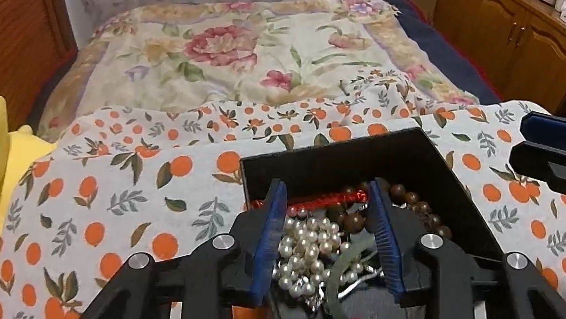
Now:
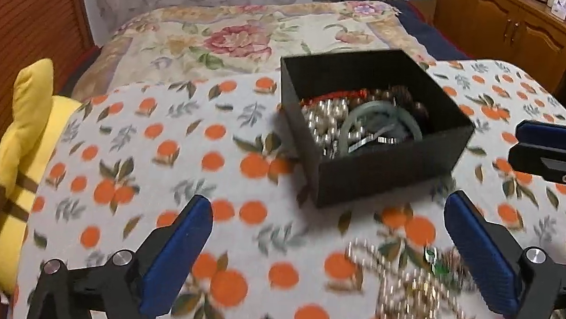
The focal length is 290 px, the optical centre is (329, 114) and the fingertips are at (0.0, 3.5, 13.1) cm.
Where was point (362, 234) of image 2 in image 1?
out of view
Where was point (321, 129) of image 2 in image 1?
[301, 270]
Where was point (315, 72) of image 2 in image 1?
[289, 172]
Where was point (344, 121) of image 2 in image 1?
[335, 263]
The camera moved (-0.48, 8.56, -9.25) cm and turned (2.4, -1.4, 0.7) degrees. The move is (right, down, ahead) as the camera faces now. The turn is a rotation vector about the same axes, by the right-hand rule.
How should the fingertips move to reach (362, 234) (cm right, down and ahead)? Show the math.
Same point in image 1: out of view, so can't triangulate
Depth ≈ 19.1 cm
Right of the camera ≈ 2.3 cm
Down from the camera ≈ 8.4 cm
Offset = (right, down, depth) − fingertips = (2.3, 8.4, 19.1) − (0.0, 3.5, 13.1) = (2.3, 4.9, 6.0) cm
Between the fingers? no
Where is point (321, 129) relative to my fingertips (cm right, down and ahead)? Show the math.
Same point in image 1: (301, 270)
Lens distortion: too large to triangulate
Depth ≈ 23.6 cm
Right of the camera = (x − centre x) × depth / focal length = (321 − 329) × 23.6 / 290 = -0.7 cm
Down from the camera = (y − centre y) × depth / focal length = (129 − 114) × 23.6 / 290 = 1.2 cm
Offset = (right, down, depth) − fingertips = (-0.7, 1.2, 23.6) − (0.0, 3.5, 13.1) = (-0.7, -2.3, 10.5) cm
Between the fingers? no
